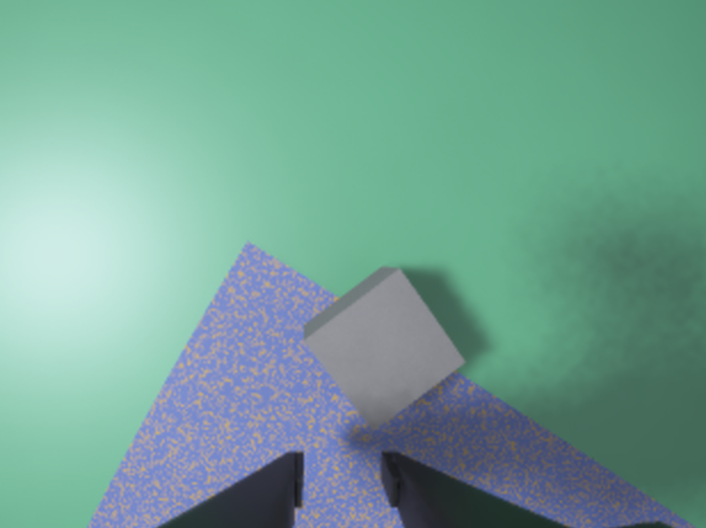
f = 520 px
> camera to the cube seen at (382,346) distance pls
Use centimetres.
12.9
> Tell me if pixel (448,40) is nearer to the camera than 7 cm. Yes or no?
no
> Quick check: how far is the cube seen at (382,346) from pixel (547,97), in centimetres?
10.4
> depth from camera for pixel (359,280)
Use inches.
6.3
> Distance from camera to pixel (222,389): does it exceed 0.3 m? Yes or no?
no
